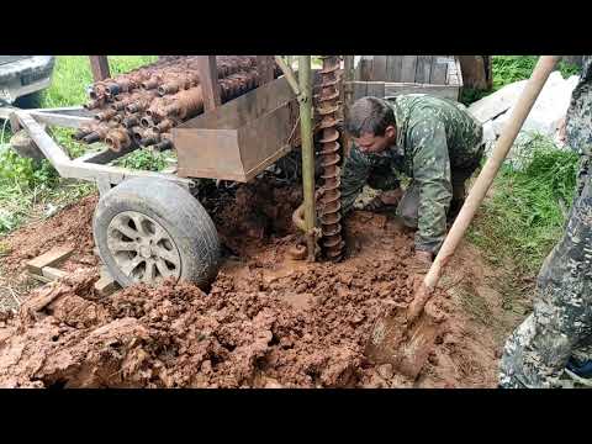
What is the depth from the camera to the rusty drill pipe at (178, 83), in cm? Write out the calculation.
Opposite edges: (158, 92), (198, 76)
Real size across the view ≈ 37.1 cm
Size in pixels = √((198 - 158)² + (92 - 76)²) = 43 px
Focal length ≈ 520 px
Distance from the camera = focal length × real size / size in pixels = 520 × 37.1 / 43 = 448.7 cm
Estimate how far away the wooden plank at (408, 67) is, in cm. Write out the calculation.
Opposite edges: (409, 55), (407, 82)
Real size across the view ≈ 37.2 cm
Size in pixels = √((409 - 407)² + (82 - 55)²) = 27 px
Distance from the camera = focal length × real size / size in pixels = 520 × 37.2 / 27 = 716.4 cm
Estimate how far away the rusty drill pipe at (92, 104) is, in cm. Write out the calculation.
Opposite edges: (83, 107), (104, 102)
Real size across the view ≈ 19.3 cm
Size in pixels = √((104 - 83)² + (107 - 102)²) = 22 px
Distance from the camera = focal length × real size / size in pixels = 520 × 19.3 / 22 = 456.2 cm
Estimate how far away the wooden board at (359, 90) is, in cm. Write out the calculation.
Opposite edges: (355, 81), (355, 100)
Real size across the view ≈ 21.4 cm
Size in pixels = 100 - 81 = 19 px
Distance from the camera = focal length × real size / size in pixels = 520 × 21.4 / 19 = 585.7 cm
